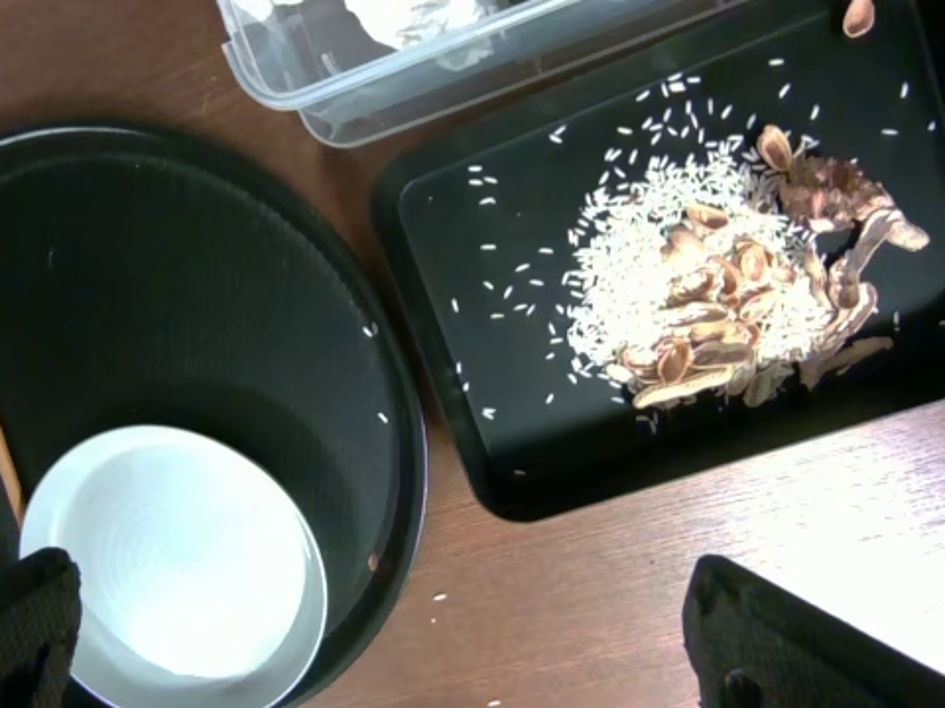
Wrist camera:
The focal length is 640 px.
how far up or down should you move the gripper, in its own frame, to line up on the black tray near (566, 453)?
Down by 0.118 m
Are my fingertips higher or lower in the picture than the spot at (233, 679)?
Higher
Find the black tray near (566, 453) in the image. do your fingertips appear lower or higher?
Lower
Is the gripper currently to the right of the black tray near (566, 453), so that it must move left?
No
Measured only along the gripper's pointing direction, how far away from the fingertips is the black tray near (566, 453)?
0.214 m
